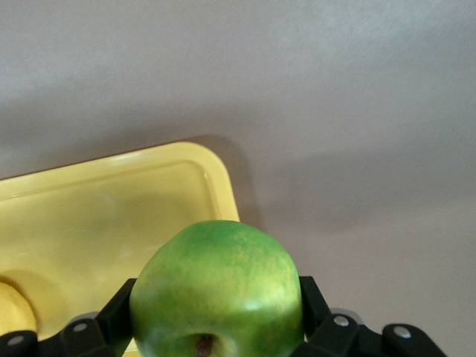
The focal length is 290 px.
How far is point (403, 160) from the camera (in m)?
0.254
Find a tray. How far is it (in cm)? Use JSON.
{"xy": [83, 226], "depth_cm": 28.7}
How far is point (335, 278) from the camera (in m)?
0.299
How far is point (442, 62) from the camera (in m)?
0.227
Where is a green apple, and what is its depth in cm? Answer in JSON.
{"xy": [217, 293], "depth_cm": 11.1}
